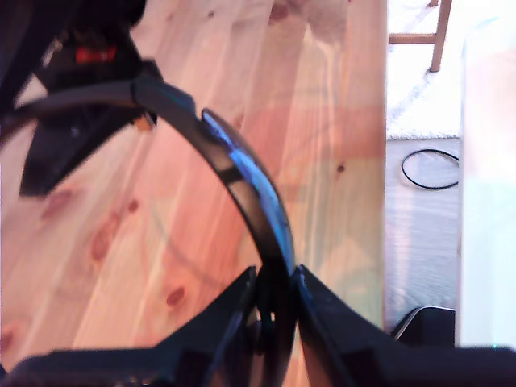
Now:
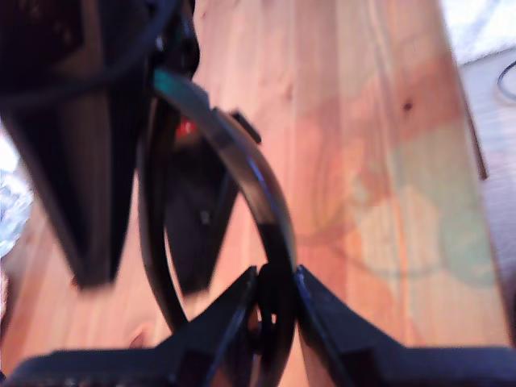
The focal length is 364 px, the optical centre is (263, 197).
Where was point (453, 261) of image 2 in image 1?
hidden
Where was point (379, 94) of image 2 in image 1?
[319, 150]
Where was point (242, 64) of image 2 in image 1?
[198, 79]
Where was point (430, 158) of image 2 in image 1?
[350, 219]
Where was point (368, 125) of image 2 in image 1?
[304, 175]
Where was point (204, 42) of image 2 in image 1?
[164, 44]
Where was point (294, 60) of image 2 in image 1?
[250, 94]
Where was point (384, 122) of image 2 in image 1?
[319, 176]
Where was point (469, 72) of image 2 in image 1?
hidden
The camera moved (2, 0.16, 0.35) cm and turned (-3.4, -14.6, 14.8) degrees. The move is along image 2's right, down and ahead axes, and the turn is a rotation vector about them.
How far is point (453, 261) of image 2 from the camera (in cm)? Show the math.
In image 1: hidden, so can't triangulate
Estimated depth ≈ 21.6 cm
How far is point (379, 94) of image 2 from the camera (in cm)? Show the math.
In image 1: (319, 150)
Lens distortion: small
Without the rotation = (319, 150) rotated by (3.4, 14.6, -14.8) degrees = (402, 97)
Parallax in x = 402 − 379 = 23 px
Pixels from centre = 402 − 263 = 139 px
Depth = (focal length × move right − pixels from centre × move ahead) / parallax = (364 × 2 − 139 × 0.35) / 23 = (728 − 48.65) / 23 = 679.35 / 23 = 29.5 cm
